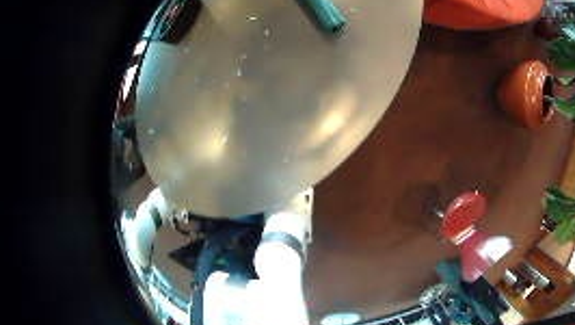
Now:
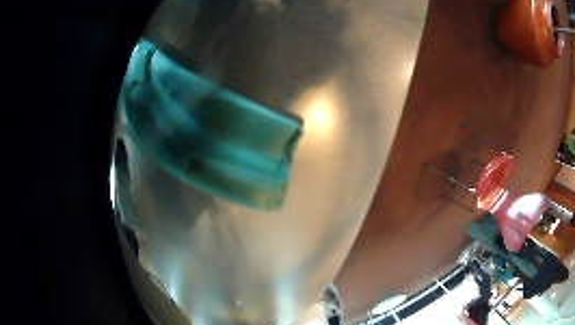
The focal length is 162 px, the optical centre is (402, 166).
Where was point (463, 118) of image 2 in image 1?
[450, 159]
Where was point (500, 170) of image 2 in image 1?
[470, 205]
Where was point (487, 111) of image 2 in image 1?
[473, 159]
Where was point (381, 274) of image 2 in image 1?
[342, 281]
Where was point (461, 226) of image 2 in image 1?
[430, 261]
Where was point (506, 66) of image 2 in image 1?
[499, 125]
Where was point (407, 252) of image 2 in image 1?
[372, 268]
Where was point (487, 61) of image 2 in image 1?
[481, 118]
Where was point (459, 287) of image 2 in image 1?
[415, 324]
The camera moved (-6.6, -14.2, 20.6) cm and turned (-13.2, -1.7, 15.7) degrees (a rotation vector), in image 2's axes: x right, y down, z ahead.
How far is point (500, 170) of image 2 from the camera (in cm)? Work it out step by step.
Match in image 1: (470, 205)
Lens distortion: too large to triangulate
Estimated depth ≈ 99.3 cm
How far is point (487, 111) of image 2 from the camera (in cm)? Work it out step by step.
Match in image 1: (473, 159)
Lens distortion: too large to triangulate
Estimated depth ≈ 130.9 cm
